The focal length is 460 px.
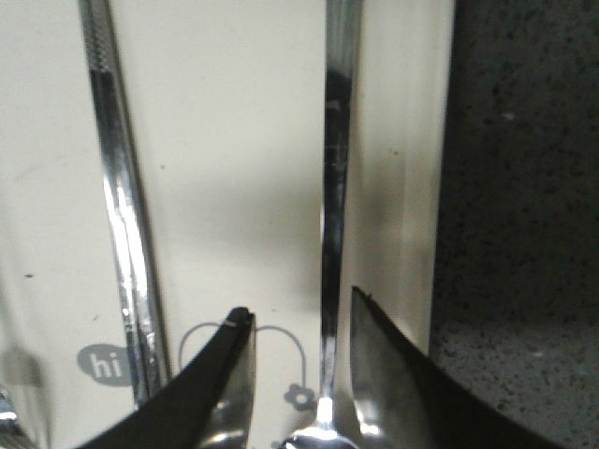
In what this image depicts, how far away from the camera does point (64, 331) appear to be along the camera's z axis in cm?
17.6

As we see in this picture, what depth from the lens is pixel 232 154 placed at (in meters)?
0.147

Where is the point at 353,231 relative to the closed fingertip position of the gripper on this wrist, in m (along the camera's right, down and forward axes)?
(0.015, -0.026, 0.030)

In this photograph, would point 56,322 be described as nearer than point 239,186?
No

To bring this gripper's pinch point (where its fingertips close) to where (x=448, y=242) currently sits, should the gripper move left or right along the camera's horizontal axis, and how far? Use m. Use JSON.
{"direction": "right", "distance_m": 0.044}

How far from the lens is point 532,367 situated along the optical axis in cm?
14.8

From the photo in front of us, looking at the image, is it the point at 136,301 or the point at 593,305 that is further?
the point at 136,301

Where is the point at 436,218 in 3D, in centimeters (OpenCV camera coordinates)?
(4.3, 0.1, 14.2)

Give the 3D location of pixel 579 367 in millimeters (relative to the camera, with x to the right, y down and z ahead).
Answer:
(89, 48, 145)

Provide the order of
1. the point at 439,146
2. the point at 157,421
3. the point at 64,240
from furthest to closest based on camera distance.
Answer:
the point at 64,240 > the point at 439,146 > the point at 157,421

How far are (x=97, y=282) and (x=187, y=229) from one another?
4.2cm

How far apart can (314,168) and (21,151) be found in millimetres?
102

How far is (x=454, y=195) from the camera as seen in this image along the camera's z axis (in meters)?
0.139

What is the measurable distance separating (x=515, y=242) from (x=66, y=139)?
14.8 cm

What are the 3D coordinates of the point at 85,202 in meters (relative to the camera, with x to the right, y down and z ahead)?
(-0.073, -0.004, 0.161)

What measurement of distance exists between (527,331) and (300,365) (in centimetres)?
7.4

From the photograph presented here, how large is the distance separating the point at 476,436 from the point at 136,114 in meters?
0.131

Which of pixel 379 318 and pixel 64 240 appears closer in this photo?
pixel 379 318

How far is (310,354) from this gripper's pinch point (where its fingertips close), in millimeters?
46

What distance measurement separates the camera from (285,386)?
0.539 feet

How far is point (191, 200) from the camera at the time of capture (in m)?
0.154

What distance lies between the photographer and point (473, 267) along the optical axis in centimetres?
14.3

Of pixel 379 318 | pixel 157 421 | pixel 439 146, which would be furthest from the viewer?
pixel 439 146

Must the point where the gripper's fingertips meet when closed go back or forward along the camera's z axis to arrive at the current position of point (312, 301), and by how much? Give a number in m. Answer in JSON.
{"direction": "forward", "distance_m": 0.038}

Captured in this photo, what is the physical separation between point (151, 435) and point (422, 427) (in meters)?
0.038

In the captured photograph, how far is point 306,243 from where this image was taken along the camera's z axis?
0.493 feet

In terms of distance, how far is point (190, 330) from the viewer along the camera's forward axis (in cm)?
16.6
